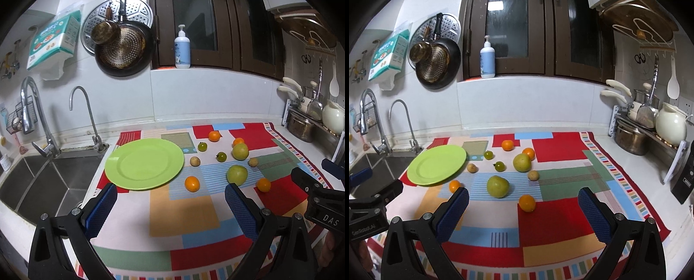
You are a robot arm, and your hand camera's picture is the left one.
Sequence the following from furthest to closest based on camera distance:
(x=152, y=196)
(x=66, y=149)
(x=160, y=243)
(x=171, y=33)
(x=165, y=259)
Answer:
1. (x=66, y=149)
2. (x=171, y=33)
3. (x=152, y=196)
4. (x=160, y=243)
5. (x=165, y=259)

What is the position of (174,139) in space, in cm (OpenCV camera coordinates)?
(1.0, -2.6, 47.4)

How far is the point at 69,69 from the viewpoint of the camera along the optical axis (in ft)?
1.186

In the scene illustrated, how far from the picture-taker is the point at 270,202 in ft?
0.713

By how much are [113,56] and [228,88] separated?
46.0 centimetres

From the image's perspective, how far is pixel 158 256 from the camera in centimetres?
15.8

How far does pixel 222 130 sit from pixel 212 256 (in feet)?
1.515

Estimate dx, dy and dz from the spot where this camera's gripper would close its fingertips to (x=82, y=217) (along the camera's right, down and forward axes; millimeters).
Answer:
(-54, 9, -71)

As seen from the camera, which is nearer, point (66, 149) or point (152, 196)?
point (152, 196)

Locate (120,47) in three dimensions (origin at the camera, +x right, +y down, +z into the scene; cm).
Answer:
(-16.9, -33.2, 32.7)

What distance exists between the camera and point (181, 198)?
26.1 centimetres

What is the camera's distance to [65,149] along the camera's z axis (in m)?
0.479

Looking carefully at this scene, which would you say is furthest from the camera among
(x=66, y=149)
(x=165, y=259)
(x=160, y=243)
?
(x=66, y=149)

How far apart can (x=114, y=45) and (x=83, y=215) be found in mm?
483

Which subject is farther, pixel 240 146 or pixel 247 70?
pixel 247 70

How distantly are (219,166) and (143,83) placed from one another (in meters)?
0.389

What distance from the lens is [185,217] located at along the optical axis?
0.224 meters

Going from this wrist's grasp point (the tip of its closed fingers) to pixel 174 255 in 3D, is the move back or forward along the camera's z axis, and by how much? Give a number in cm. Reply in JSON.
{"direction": "forward", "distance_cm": 2.9}

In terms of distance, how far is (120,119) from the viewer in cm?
51.6

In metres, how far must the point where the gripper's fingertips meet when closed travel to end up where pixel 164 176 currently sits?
0.178

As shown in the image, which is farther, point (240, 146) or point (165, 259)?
point (240, 146)

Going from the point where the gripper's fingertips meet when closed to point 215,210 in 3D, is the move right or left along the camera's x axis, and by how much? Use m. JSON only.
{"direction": "right", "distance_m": 0.089}

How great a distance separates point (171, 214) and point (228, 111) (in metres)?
0.491

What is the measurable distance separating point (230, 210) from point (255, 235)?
0.654 ft

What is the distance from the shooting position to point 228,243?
165 millimetres

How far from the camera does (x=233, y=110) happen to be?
1.758 feet

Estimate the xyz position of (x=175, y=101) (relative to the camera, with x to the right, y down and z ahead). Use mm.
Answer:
(17, -177, 499)
